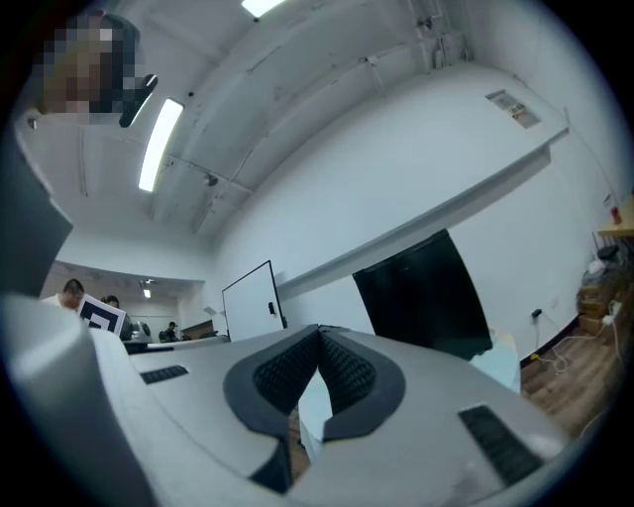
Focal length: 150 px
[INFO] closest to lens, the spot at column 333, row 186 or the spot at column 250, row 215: spot at column 333, row 186
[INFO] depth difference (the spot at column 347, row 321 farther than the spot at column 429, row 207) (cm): 34
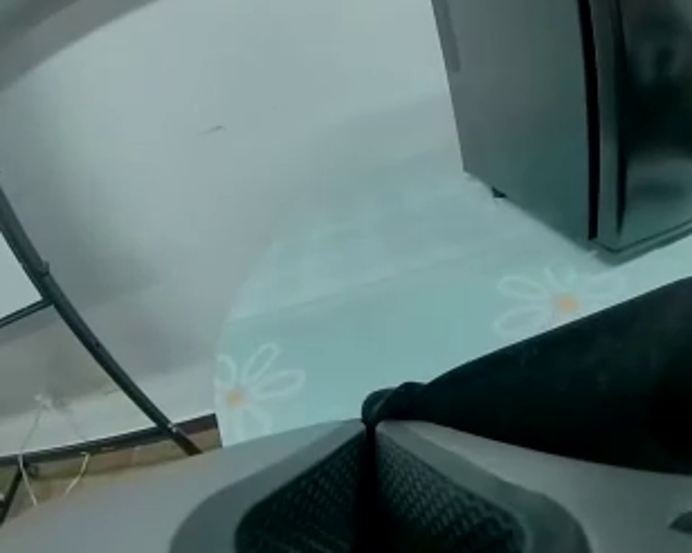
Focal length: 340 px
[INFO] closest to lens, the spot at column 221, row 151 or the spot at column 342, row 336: spot at column 342, row 336
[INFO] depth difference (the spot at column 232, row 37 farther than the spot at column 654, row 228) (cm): 35
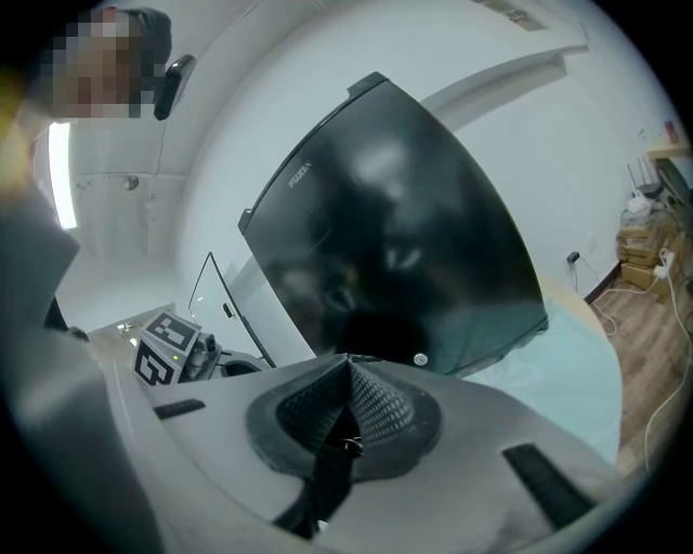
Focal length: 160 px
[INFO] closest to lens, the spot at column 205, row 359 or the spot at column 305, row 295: spot at column 205, row 359
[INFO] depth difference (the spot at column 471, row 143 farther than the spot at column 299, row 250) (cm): 28
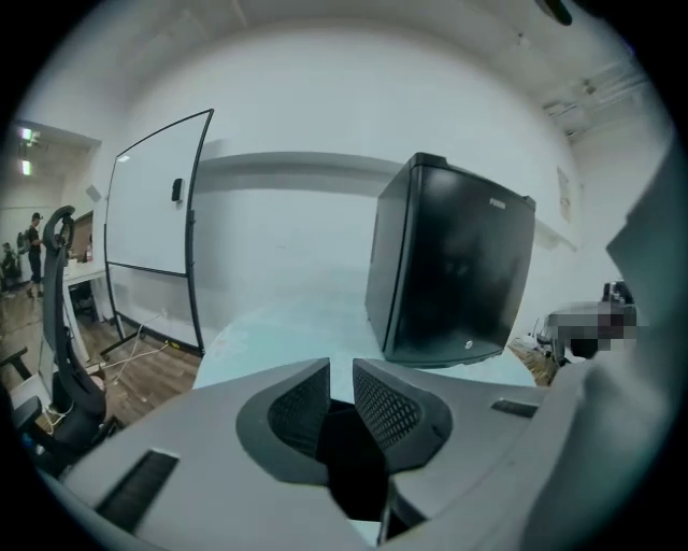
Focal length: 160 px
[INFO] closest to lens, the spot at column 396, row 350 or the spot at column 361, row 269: spot at column 396, row 350
